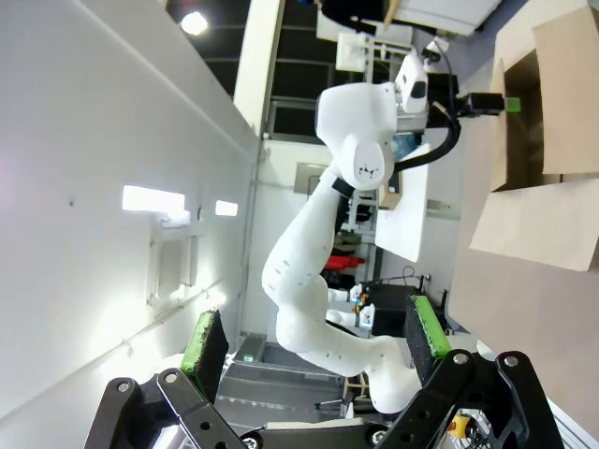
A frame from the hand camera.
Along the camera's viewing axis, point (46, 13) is 1061 millimeters out.
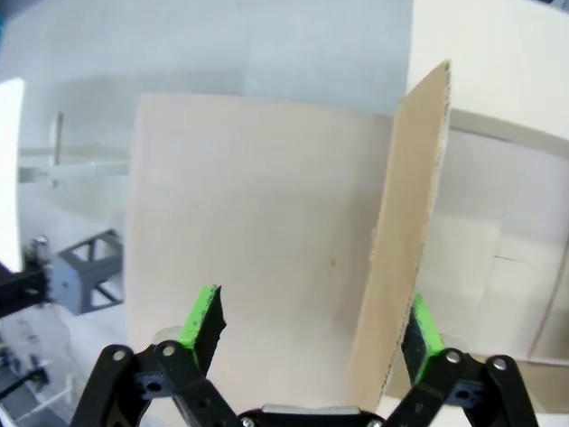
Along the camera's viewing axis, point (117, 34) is 1374 millimeters out.
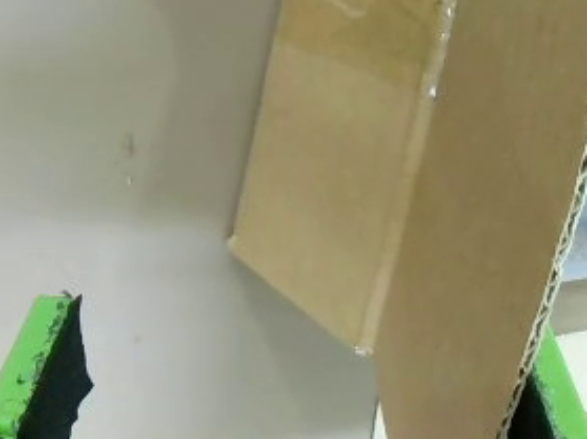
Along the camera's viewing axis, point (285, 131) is 301 millimeters out.
